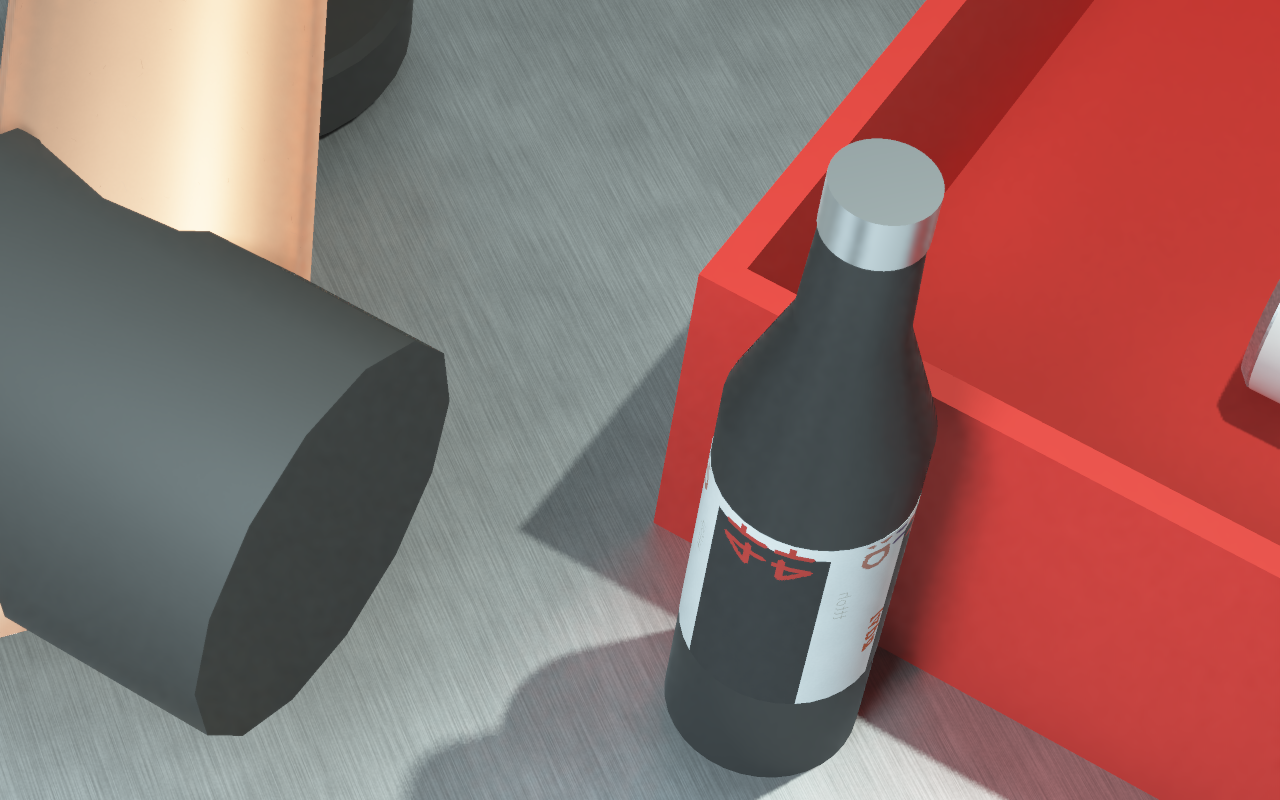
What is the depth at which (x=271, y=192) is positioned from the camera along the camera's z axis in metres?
0.778

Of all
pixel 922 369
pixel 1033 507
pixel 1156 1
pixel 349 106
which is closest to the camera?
pixel 922 369

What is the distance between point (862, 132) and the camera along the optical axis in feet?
3.196

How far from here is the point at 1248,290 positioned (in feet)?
3.628

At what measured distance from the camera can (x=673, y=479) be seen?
998mm

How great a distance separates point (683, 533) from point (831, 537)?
0.492 ft

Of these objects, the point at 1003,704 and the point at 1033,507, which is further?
the point at 1003,704

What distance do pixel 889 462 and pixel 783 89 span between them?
320 mm

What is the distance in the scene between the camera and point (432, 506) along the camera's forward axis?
1013 millimetres

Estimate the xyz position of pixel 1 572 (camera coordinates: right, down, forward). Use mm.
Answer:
(-147, 40, 736)

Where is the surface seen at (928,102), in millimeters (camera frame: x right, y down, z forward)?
(93, -96, 1032)

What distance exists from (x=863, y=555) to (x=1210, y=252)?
0.289 metres

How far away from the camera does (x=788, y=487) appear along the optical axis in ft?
2.809

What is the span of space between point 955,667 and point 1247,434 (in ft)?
0.494

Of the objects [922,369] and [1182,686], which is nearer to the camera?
[922,369]

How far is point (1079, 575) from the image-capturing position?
92.3cm

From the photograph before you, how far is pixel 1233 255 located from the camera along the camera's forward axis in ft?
3.660
